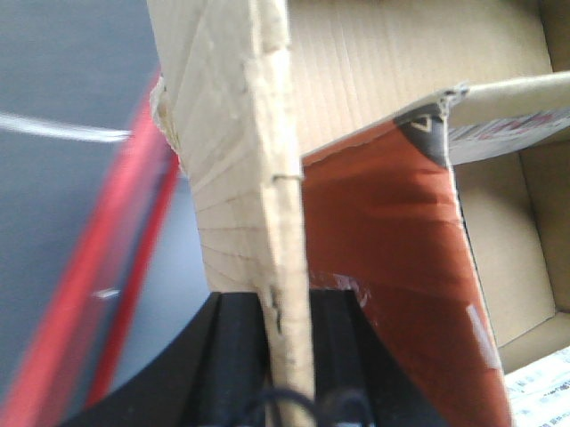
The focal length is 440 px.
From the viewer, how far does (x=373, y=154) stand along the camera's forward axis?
0.462 feet

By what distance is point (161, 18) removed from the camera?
0.162 metres

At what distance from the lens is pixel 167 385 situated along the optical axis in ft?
0.239

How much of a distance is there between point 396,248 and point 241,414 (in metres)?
0.090

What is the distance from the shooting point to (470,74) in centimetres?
33.0

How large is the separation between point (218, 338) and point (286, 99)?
0.049 metres

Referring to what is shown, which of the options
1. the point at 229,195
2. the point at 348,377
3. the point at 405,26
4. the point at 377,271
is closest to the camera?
the point at 348,377

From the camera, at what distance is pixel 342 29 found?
296mm

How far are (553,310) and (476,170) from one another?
12.6cm

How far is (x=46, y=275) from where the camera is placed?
1.751 feet

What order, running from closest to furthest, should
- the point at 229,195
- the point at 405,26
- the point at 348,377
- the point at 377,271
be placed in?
the point at 348,377 < the point at 229,195 < the point at 377,271 < the point at 405,26

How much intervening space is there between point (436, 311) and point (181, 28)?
118 mm

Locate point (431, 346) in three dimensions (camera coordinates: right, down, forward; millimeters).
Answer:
(52, 51, 146)

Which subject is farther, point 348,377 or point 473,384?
point 473,384

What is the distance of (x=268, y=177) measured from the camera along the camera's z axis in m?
0.086

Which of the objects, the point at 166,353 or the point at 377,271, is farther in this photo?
the point at 377,271

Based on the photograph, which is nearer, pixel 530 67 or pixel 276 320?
pixel 276 320

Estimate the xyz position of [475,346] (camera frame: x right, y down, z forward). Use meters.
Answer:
(0.057, 0.044, 0.127)

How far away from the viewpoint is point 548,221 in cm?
33.3

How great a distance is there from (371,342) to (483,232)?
0.886 ft

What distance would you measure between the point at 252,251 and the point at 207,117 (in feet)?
0.145

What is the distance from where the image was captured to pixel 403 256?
0.144 meters

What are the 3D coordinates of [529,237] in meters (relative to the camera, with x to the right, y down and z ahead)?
(0.194, 0.033, 0.337)
